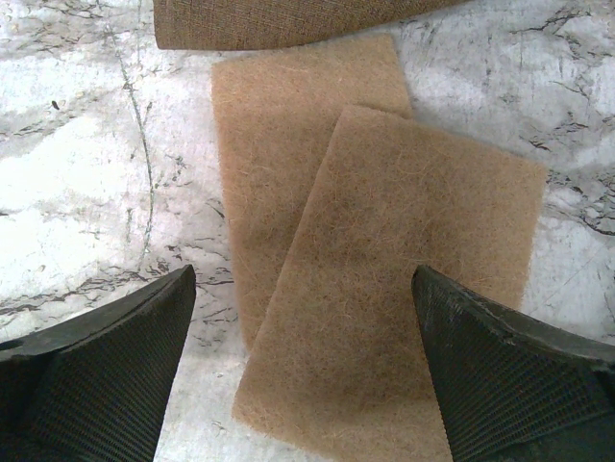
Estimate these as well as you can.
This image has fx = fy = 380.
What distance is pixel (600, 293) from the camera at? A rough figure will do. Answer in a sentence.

The distance from the camera to pixel (600, 293) is 17 cm.

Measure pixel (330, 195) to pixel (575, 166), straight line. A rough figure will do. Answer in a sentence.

The actual distance between pixel (330, 195) and pixel (575, 166) is close to 13 cm.

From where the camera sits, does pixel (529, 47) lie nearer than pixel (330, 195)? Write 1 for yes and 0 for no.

0

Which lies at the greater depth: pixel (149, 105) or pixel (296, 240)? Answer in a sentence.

Ranking pixel (149, 105) and pixel (296, 240) by depth, the farther comes out as pixel (149, 105).

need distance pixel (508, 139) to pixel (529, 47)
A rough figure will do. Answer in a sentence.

The direct distance between pixel (508, 139) and pixel (529, 47) works out to 6 cm.

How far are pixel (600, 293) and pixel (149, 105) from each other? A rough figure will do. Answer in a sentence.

Measured point to point, pixel (600, 293) and pixel (149, 105) are 24 cm apart.

